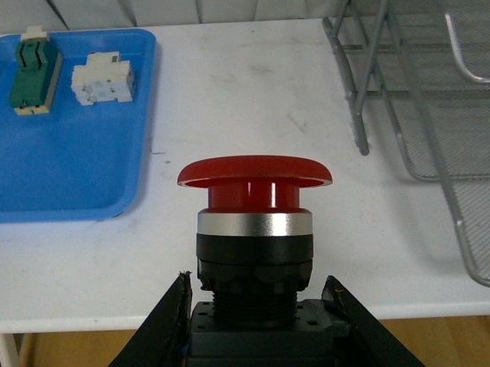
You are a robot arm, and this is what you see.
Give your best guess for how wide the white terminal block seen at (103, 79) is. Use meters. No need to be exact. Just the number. 0.09
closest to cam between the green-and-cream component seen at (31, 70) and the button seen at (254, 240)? button
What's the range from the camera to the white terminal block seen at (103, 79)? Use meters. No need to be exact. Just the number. 0.48
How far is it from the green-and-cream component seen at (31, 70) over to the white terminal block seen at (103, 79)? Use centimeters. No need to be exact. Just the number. 12
